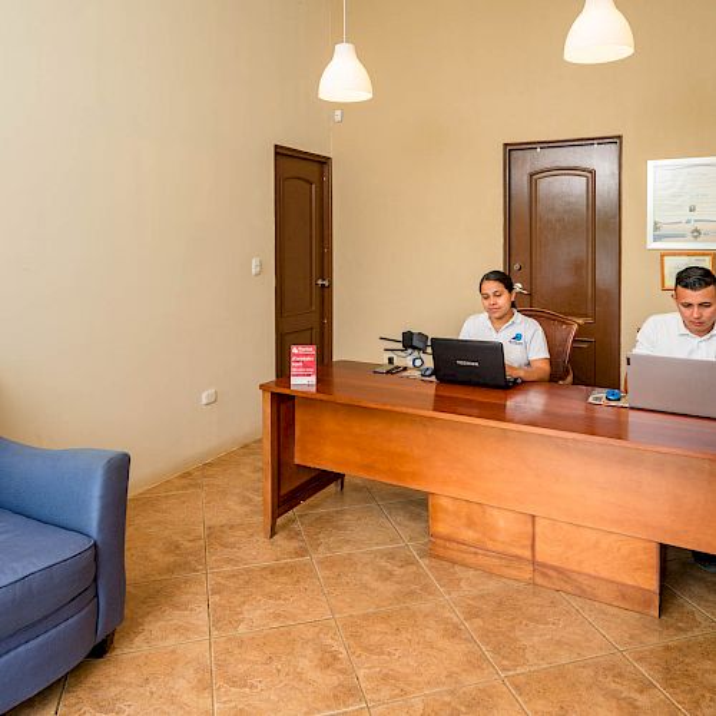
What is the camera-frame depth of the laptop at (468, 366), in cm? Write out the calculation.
Edges: (434, 374), (516, 381)
Real size parallel to the image plane ≈ 35.9 cm
Apparent size = sqrt((516 - 434)^2 + (381 - 374)^2) = 82 px
Focal length ≈ 680 px
Depth = focal length * real size / apparent size = 680 * 35.9 / 82 = 297.7 cm
